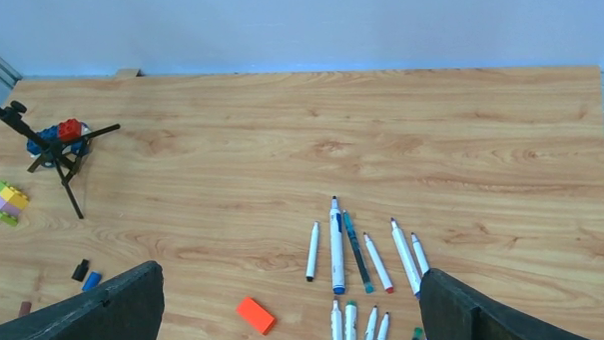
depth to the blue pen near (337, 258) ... 542 mm
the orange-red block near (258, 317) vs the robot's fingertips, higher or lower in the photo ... lower
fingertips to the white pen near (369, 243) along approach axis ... 247 mm
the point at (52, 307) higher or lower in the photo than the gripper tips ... lower
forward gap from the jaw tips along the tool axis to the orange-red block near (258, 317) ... 167 mm
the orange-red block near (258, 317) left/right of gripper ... left
